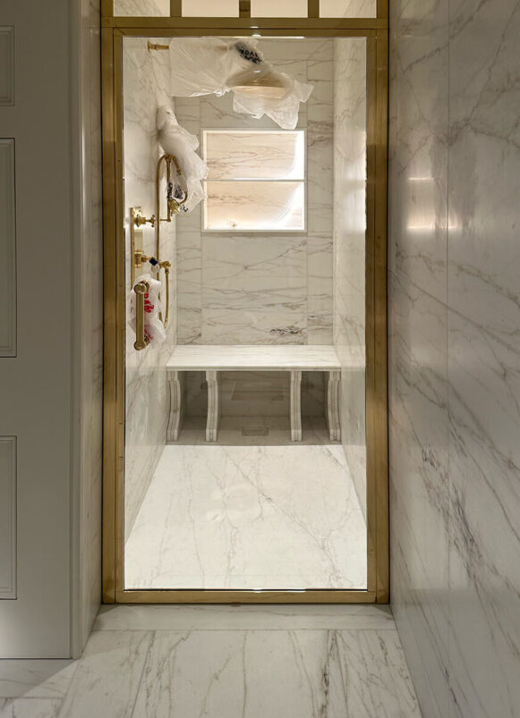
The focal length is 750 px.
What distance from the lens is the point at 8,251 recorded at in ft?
7.56

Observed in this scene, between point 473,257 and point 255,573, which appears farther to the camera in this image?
point 255,573

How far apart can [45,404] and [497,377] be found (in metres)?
1.48

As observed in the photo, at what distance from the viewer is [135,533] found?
277 centimetres

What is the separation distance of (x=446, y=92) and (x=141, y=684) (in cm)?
187

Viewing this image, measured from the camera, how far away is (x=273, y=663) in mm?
2376

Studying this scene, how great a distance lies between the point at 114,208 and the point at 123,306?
0.34 meters

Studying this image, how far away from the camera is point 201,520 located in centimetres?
280

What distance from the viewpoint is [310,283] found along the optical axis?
2.65 metres

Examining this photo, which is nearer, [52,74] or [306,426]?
[52,74]

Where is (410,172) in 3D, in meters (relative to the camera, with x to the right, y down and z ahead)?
(0.45, -0.56, 2.22)

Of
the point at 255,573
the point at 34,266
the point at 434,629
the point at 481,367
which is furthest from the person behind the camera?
the point at 255,573

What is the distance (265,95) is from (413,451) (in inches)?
51.1

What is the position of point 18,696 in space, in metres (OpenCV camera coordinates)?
(-0.70, 0.98, 2.22)

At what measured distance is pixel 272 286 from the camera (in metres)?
2.67

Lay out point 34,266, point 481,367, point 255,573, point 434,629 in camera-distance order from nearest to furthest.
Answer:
point 481,367, point 434,629, point 34,266, point 255,573

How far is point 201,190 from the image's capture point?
261 cm

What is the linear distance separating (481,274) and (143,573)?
72.1 inches

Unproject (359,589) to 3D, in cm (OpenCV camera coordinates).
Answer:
(36, 84, 276)

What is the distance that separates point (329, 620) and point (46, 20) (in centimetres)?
217

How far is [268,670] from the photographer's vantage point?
2343 millimetres

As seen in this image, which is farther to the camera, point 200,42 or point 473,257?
point 200,42

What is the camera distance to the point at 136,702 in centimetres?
218
